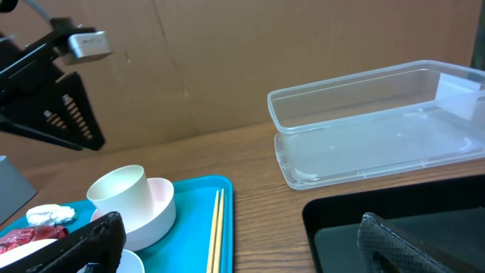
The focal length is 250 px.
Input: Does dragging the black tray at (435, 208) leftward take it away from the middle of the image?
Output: No
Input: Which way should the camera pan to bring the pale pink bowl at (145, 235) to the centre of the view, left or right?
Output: Left
